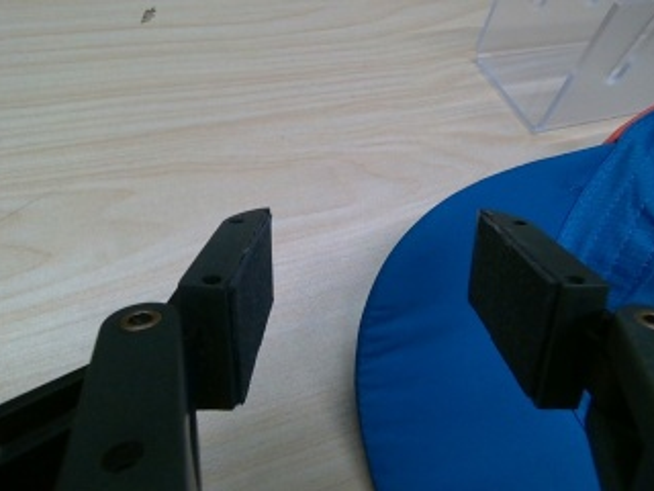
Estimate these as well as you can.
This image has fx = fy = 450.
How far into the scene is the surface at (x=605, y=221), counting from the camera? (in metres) 0.148
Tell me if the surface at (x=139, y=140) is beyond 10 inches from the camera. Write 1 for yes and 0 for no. 0
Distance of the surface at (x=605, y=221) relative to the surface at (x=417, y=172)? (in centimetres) 7.8
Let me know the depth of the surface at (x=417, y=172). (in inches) 7.8
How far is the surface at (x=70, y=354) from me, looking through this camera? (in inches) 5.5
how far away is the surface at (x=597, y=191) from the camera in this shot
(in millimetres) 151
